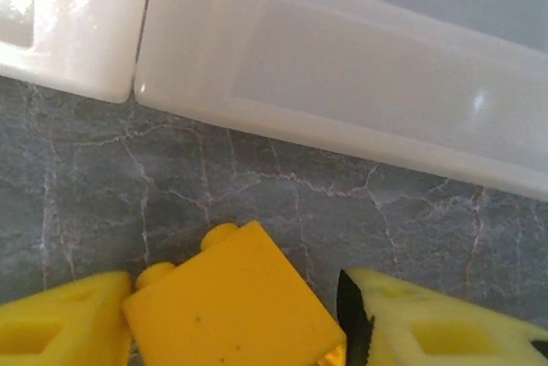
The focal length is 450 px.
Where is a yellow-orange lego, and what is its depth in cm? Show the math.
Location: (228, 325)
Endpoints: (125, 311), (326, 311)
Span in pixels = 326 − 125 = 201 px
Real span ≈ 3.8 cm
Depth = focal length × real span ÷ span in pixels = 450 × 3.8 ÷ 201 = 8.5 cm
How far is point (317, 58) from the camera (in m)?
0.069
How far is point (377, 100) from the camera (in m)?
0.074
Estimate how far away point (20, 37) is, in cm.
6.6
